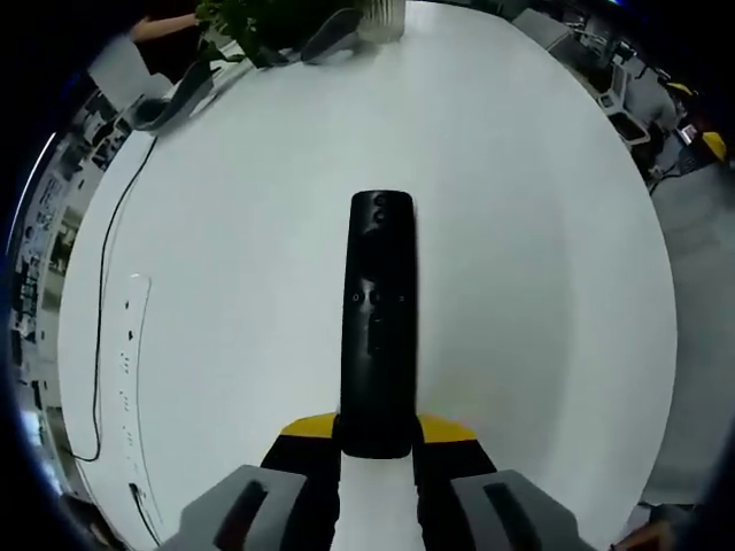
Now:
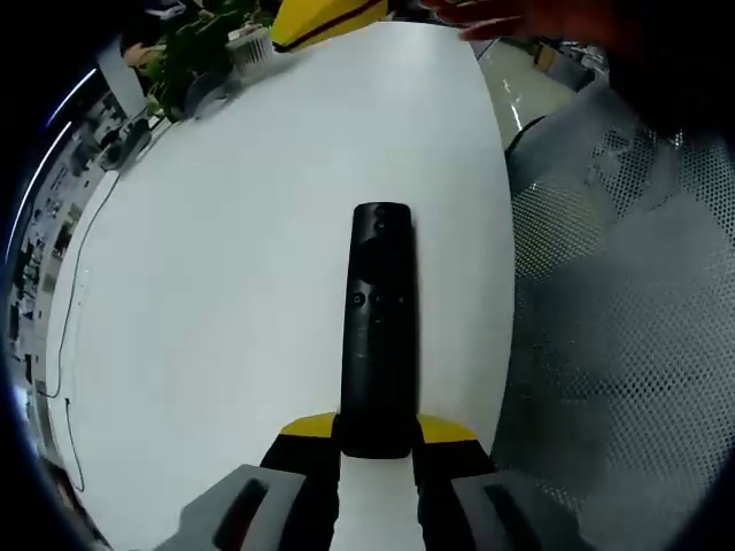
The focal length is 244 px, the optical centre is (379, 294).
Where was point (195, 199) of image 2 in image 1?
[474, 180]
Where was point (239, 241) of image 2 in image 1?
[578, 255]
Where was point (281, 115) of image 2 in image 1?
[499, 103]
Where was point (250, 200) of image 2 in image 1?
[562, 210]
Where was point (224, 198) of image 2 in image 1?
[528, 195]
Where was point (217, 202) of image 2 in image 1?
[522, 198]
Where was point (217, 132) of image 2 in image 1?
[403, 90]
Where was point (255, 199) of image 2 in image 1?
[566, 210]
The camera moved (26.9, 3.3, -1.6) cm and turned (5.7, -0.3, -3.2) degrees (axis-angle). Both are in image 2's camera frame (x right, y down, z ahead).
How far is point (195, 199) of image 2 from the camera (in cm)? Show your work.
Match in image 1: (474, 180)
Lens distortion: too large to triangulate
Depth by eye ≈ 18.5 cm
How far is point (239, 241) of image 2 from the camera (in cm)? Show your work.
Match in image 1: (578, 255)
Lens distortion: too large to triangulate
Depth by eye ≈ 16.2 cm
